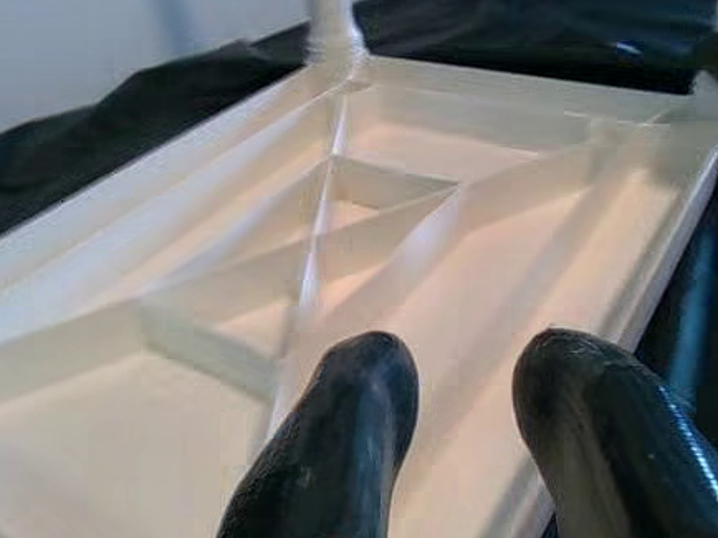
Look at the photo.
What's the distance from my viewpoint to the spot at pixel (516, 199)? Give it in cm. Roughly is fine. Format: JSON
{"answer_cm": 32}
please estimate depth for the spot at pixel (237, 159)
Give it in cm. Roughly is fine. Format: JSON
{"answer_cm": 38}
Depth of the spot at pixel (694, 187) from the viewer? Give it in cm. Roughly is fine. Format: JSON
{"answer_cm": 31}
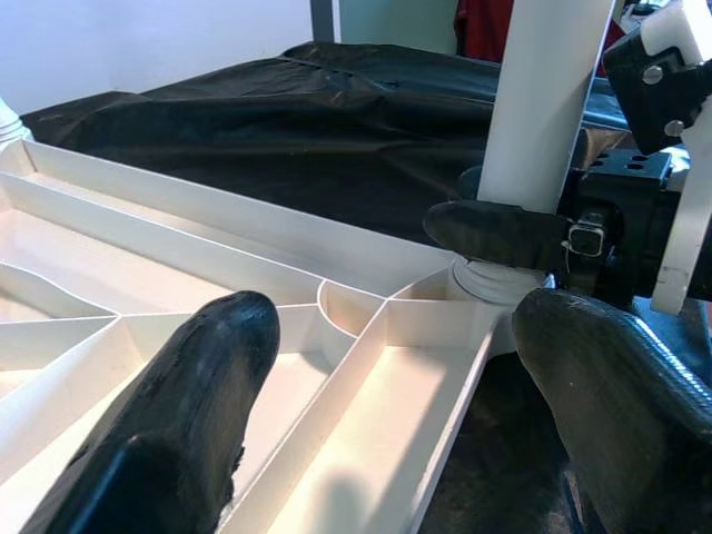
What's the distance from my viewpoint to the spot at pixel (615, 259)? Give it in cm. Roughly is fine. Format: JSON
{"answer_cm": 18}
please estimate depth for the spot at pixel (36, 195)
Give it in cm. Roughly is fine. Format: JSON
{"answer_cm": 31}
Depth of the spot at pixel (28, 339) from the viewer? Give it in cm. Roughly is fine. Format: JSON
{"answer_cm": 20}
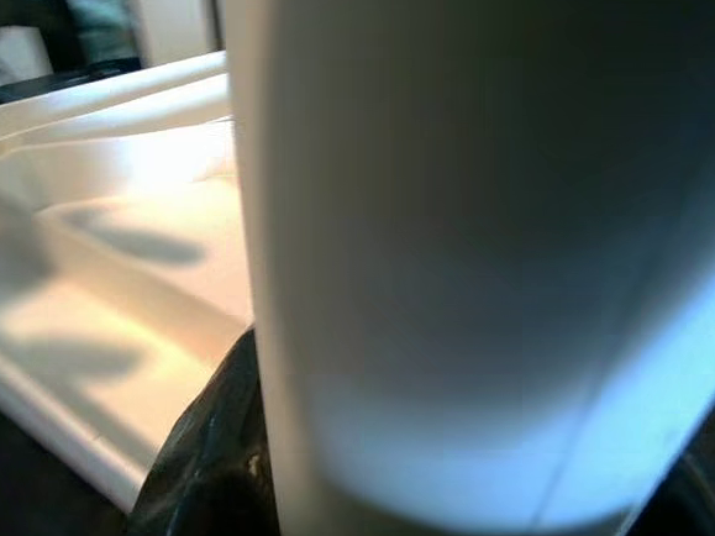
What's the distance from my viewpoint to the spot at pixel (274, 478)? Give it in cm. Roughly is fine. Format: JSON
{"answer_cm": 6}
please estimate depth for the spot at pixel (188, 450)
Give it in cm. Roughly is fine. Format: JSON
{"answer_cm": 6}
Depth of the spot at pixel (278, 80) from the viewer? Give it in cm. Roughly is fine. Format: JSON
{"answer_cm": 6}
